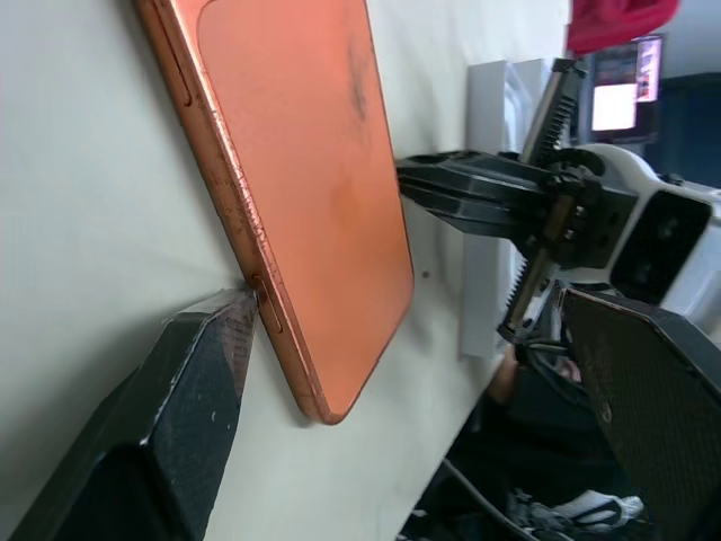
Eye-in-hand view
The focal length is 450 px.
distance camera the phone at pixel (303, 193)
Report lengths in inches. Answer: 4.1 inches.
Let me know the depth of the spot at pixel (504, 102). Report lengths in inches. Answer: 9.5 inches.
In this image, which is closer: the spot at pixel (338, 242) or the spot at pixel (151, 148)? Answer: The spot at pixel (151, 148).
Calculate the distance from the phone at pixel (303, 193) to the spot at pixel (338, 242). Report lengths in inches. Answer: 0.8 inches.
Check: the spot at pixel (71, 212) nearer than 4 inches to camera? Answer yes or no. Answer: Yes.
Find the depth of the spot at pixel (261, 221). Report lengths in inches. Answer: 3.7 inches.
